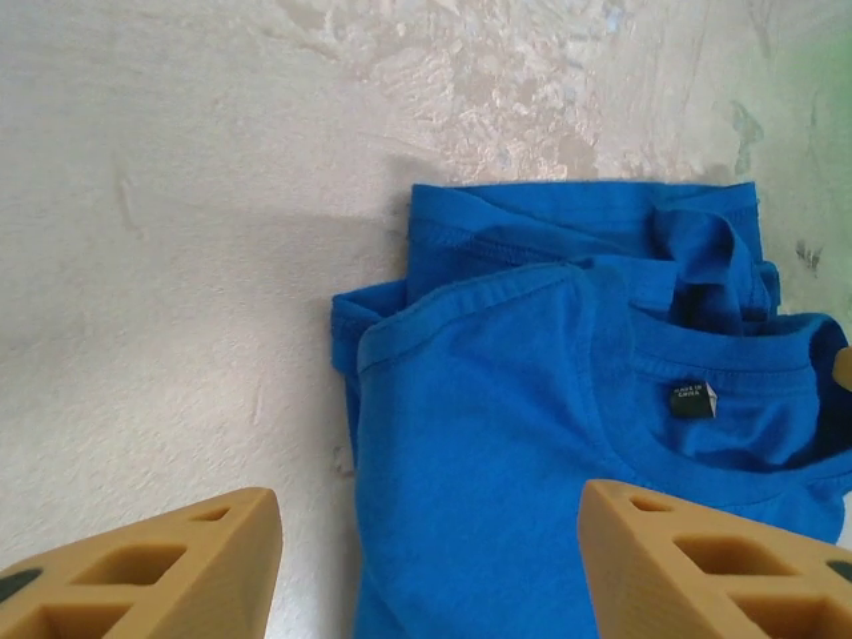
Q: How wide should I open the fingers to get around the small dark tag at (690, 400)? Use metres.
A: I'd put it at 0.018 metres.
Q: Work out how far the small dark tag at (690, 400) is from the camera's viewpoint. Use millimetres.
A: It's about 210 millimetres away.
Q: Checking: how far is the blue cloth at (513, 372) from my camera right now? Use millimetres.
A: Looks like 155 millimetres.
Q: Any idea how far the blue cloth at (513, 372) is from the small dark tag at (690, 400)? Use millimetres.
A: ~100 millimetres
